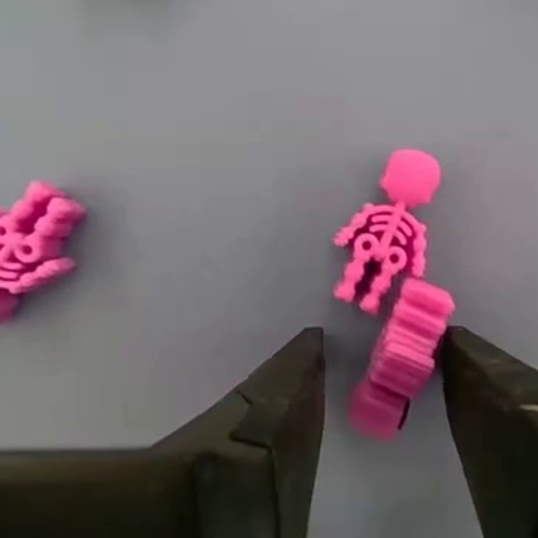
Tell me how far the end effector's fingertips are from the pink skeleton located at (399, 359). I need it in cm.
around 1.3 cm

